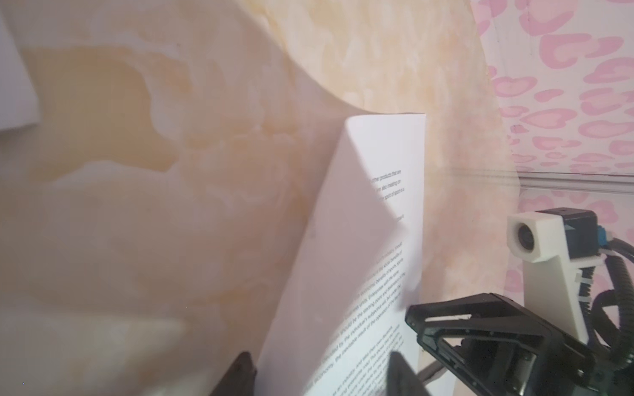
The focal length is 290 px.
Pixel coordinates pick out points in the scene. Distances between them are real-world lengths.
Euclidean the spot at pixel 131,284–the spot at pixel 110,97: 4.6 centimetres.
range to the spot at pixel 110,97: 7.2 centimetres.
the spot at pixel 598,61 / the spot at pixel 305,392 distance: 48.2 centimetres.
the spot at pixel 598,61 or the spot at pixel 305,392 nearer camera: The spot at pixel 305,392.
